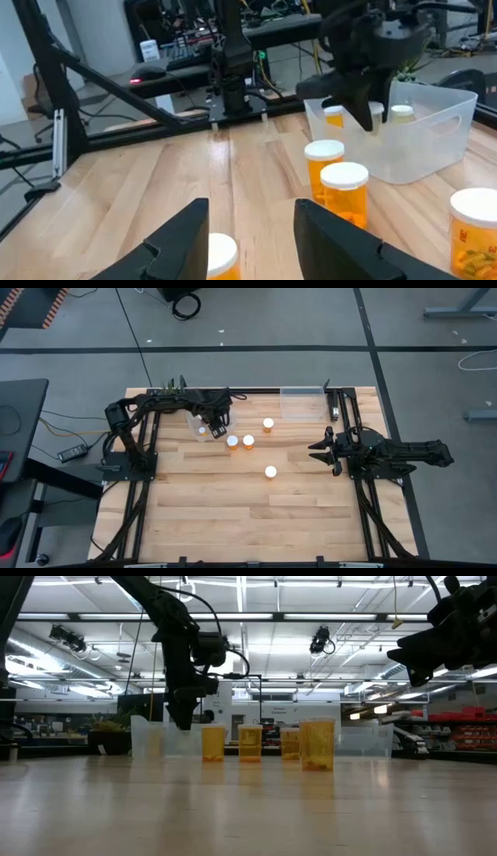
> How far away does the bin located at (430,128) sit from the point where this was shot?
~41.1 cm
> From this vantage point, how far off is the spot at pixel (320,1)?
~42.4 cm
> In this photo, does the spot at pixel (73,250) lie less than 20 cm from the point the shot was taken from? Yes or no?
No
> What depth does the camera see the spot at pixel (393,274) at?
~6.2 cm
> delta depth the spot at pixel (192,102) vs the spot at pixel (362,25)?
~54.6 cm
